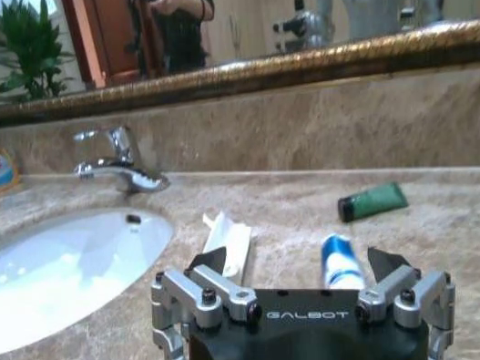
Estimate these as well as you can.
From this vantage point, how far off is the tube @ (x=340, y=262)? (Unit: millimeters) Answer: 293
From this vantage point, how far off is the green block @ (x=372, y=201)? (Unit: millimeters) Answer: 423
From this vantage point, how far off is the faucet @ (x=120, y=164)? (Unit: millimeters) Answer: 627
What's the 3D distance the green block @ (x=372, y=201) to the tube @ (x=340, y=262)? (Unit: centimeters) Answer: 15.1
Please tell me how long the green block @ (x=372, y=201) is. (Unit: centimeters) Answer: 9.9
